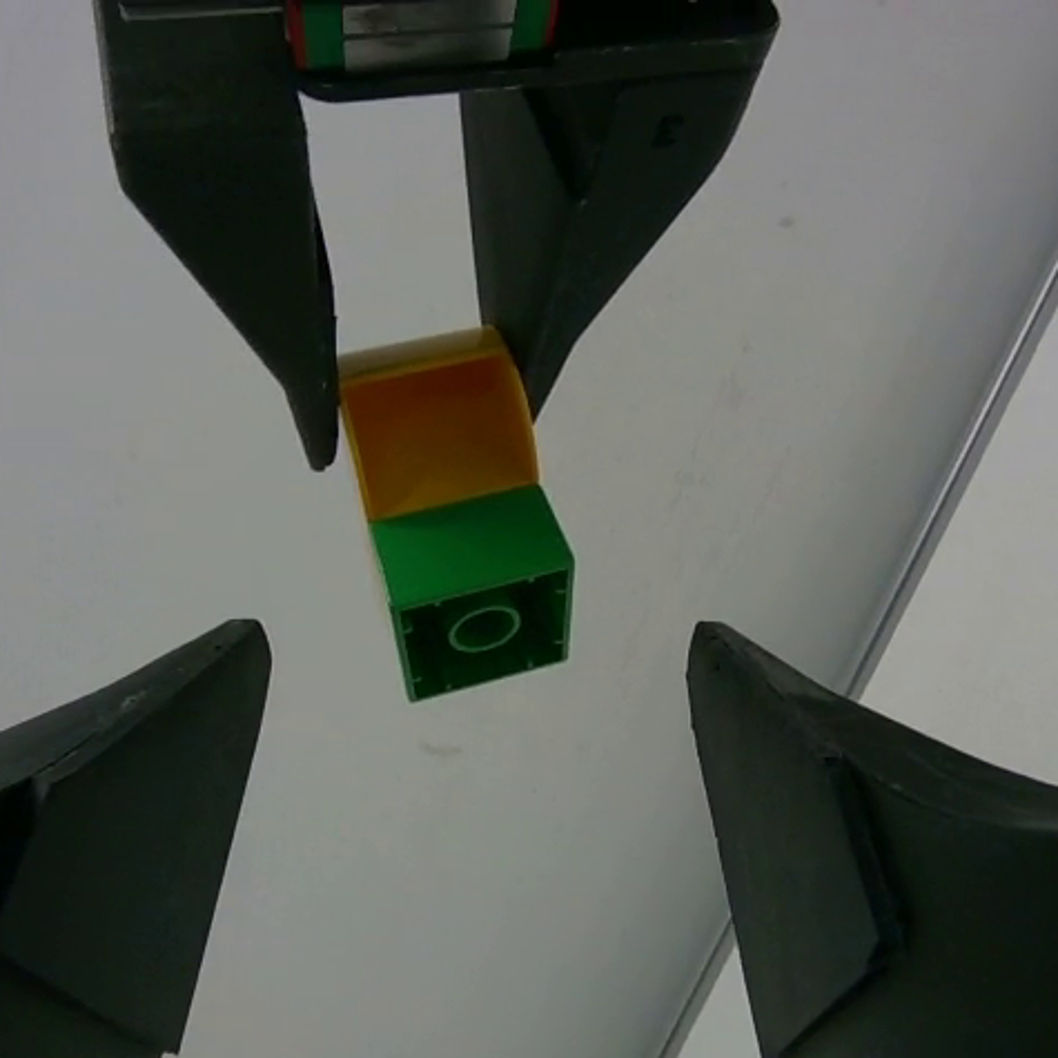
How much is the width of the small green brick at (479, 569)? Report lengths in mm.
30
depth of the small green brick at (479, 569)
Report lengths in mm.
140
